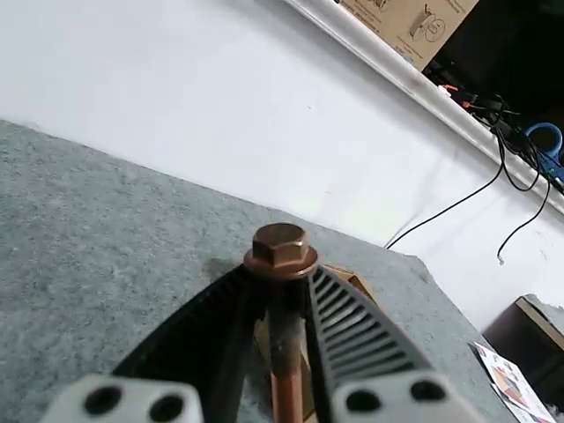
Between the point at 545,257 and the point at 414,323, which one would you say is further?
the point at 545,257

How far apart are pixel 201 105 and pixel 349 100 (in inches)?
7.91

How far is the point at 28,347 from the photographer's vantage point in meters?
0.225

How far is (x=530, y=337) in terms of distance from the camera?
125.0 centimetres

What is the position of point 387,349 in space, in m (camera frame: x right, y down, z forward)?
(0.024, 0.031, 0.089)

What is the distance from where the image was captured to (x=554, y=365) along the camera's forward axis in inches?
47.56

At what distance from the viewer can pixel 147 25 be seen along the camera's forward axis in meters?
0.391

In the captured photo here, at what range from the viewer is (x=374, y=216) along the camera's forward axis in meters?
0.701

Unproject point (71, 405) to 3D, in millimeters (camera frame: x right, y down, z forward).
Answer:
(-37, 34, 70)

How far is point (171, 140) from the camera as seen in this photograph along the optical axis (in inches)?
18.56

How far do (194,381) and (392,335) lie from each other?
0.151ft

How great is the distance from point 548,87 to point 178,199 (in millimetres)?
961

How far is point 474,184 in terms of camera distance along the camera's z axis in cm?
75.5

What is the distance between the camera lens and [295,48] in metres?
0.461

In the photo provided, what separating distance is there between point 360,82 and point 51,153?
0.374m

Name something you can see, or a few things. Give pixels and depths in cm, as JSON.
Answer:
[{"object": "bolt", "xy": [280, 250], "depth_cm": 11.7}]

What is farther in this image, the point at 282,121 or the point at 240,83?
the point at 282,121

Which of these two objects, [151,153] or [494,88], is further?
[494,88]
